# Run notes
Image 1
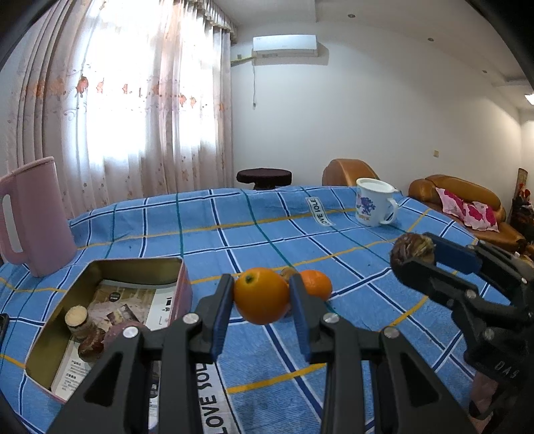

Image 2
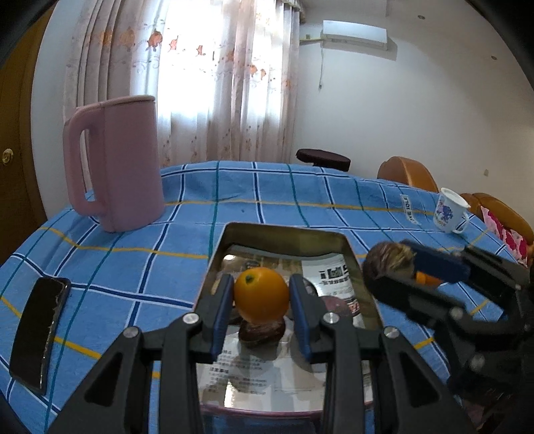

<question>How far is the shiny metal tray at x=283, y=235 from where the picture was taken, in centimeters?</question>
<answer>24.7 cm</answer>
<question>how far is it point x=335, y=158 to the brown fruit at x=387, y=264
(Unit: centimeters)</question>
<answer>211.4 cm</answer>
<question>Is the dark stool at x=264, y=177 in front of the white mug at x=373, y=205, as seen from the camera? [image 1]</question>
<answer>no</answer>
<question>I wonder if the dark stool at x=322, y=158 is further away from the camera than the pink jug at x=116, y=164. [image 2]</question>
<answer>yes</answer>
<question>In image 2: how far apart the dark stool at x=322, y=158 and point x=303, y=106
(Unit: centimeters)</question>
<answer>88.2 cm</answer>
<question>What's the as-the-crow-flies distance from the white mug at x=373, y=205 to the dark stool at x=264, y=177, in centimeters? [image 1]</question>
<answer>170.2 cm</answer>
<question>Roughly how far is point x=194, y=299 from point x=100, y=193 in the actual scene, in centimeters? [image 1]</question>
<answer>106.0 cm</answer>
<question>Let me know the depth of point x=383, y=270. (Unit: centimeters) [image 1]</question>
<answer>26.6 cm</answer>
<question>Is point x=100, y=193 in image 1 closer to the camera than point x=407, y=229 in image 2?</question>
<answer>no</answer>
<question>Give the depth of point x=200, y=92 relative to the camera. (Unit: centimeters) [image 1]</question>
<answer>160.9 cm</answer>
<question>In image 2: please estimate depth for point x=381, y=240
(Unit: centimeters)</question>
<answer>31.4 cm</answer>
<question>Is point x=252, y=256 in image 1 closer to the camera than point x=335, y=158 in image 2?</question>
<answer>yes</answer>
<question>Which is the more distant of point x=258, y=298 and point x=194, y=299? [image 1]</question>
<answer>point x=194, y=299</answer>
